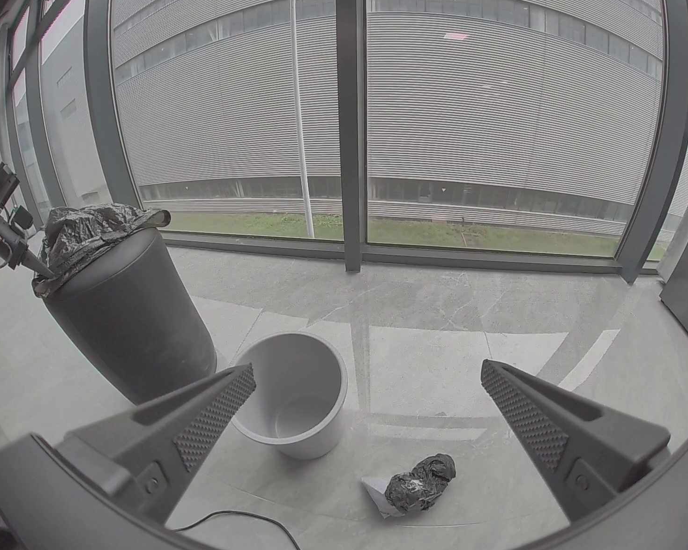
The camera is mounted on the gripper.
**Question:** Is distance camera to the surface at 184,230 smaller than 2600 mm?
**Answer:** yes

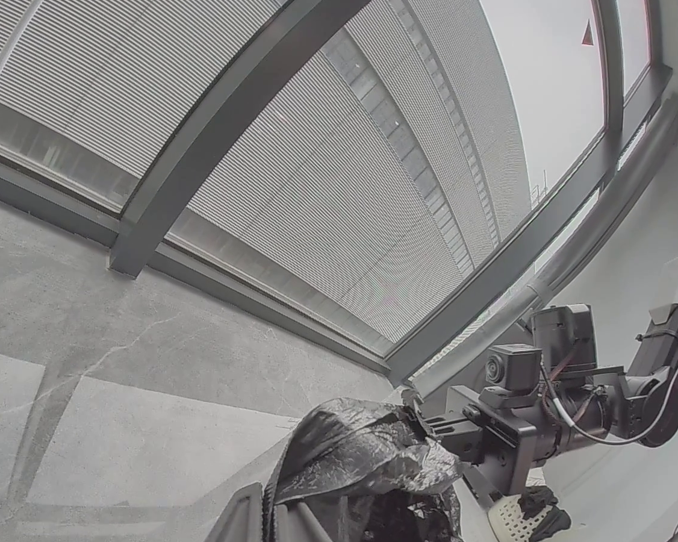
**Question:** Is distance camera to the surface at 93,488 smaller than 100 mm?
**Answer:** no

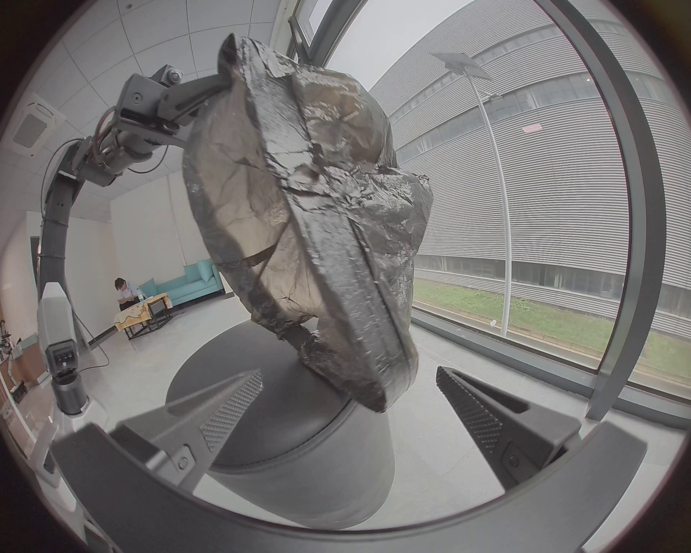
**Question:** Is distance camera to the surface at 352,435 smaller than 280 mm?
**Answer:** yes

